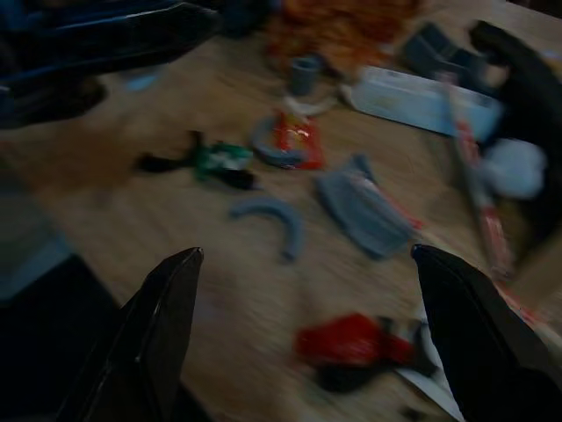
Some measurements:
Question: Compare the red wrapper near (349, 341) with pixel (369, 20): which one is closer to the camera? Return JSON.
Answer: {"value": "red wrapper near (349, 341)"}

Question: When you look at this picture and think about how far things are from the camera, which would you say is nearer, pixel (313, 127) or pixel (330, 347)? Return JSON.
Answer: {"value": "pixel (330, 347)"}

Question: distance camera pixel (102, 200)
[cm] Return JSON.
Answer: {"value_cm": 27.2}

